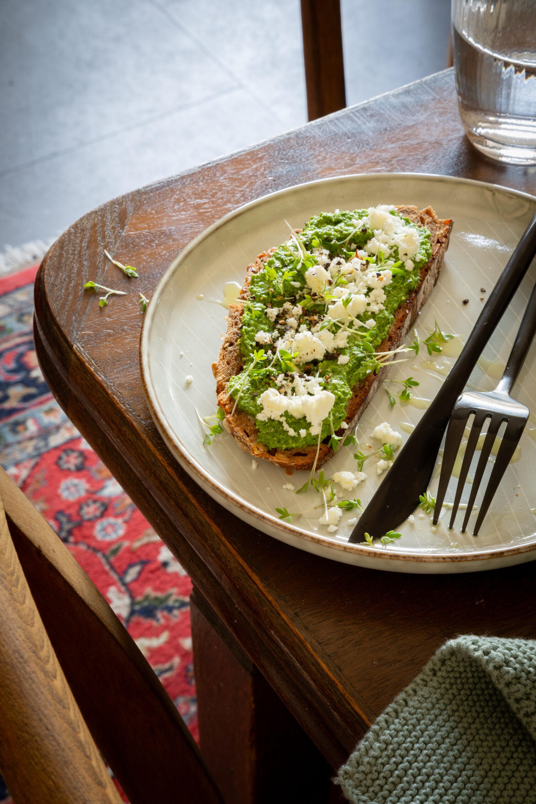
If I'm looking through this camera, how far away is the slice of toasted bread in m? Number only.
0.505
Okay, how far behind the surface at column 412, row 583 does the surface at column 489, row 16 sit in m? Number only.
0.124
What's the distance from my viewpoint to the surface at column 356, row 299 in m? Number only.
0.512
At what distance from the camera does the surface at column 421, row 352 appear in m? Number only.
0.534
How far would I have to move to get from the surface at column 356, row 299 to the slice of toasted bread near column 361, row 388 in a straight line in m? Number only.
0.045
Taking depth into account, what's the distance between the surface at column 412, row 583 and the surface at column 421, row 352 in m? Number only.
0.145
